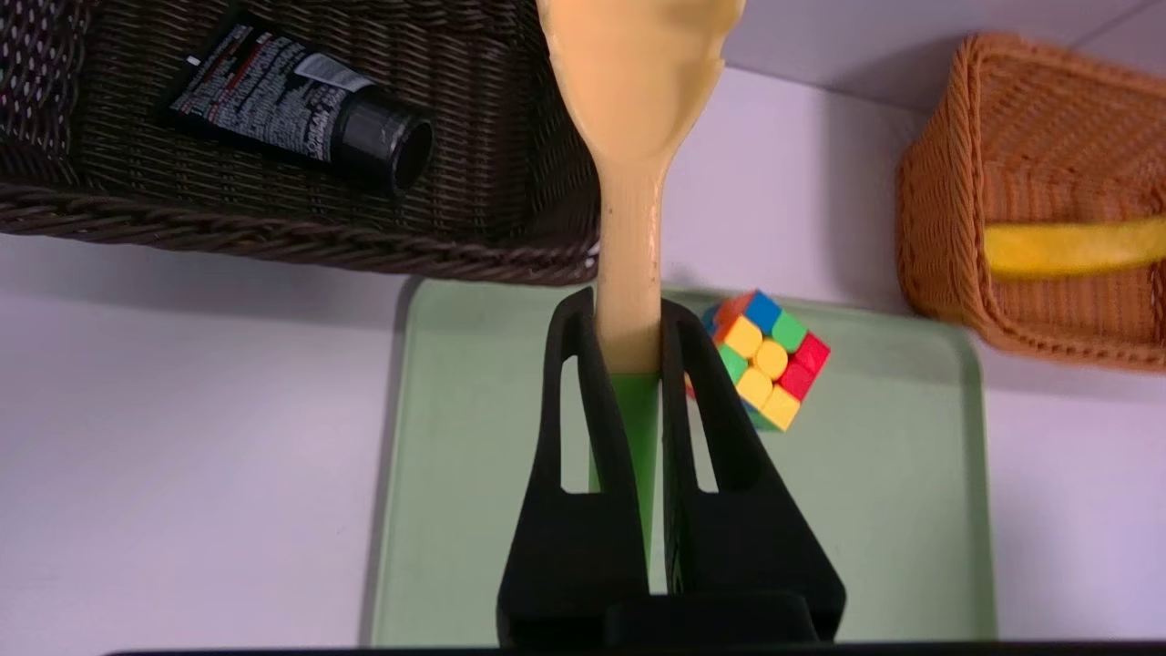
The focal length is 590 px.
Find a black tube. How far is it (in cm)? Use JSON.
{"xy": [301, 101], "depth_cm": 28.0}
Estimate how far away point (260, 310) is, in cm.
30.8
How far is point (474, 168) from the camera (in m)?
0.34
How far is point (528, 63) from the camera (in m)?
0.36
